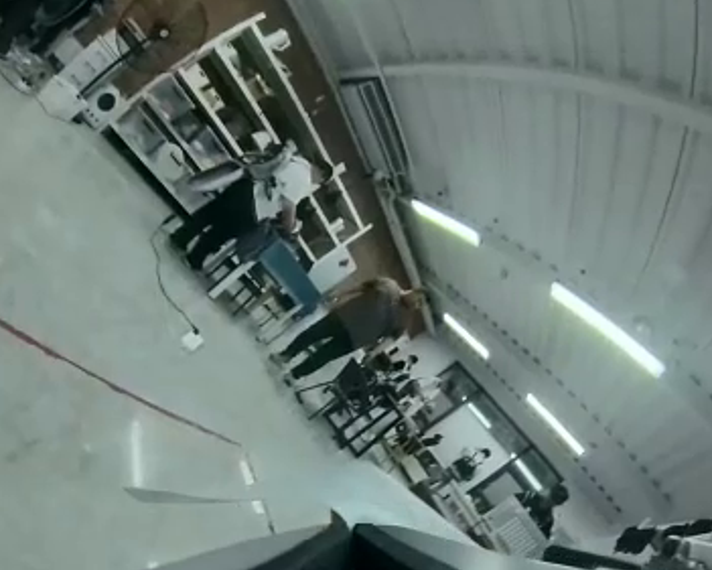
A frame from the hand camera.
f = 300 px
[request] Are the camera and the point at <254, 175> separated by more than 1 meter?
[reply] yes
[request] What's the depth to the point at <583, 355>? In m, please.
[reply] 3.144 meters
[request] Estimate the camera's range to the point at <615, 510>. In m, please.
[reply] 3.394 meters
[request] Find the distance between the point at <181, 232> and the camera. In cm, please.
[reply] 249.0 centimeters
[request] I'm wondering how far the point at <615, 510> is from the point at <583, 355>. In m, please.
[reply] 3.415 meters
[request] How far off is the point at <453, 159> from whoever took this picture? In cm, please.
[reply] 357.2 centimeters
